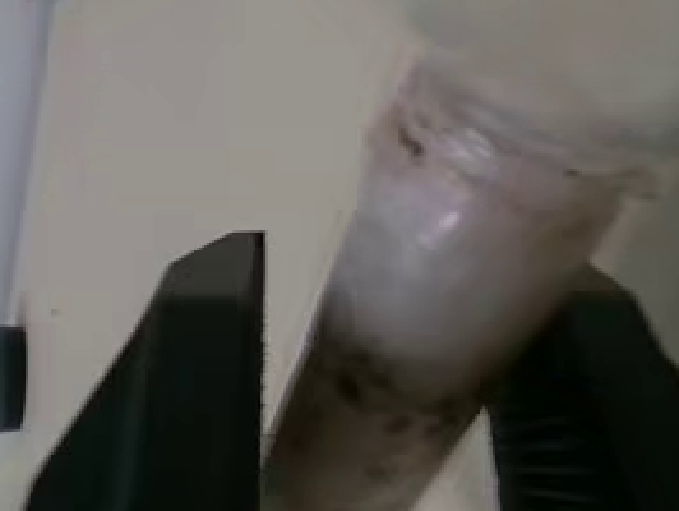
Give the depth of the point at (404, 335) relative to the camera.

7.7 centimeters or so.

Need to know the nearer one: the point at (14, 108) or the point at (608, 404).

That would be the point at (608, 404).

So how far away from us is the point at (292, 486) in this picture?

It's 9.2 centimeters away.

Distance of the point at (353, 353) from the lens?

8.1 centimeters.

